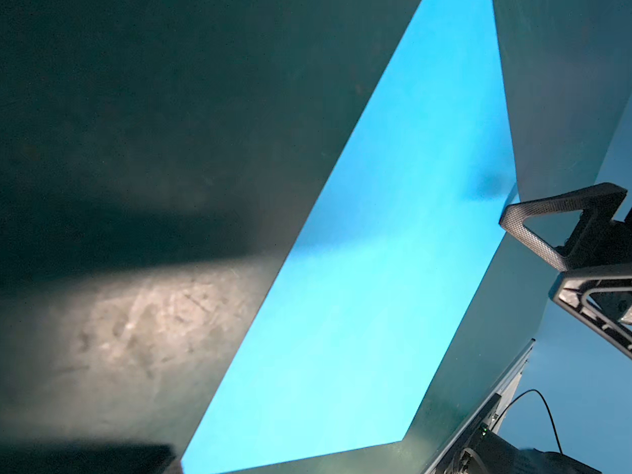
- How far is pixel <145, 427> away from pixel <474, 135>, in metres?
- 0.165 m.
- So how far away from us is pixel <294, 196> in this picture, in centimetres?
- 9.7 cm.
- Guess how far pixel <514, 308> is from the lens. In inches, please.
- 14.4 in.
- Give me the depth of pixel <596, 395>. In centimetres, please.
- 54.4 cm.
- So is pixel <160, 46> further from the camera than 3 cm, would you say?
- Yes.
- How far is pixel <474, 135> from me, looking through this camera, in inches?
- 6.2 in.
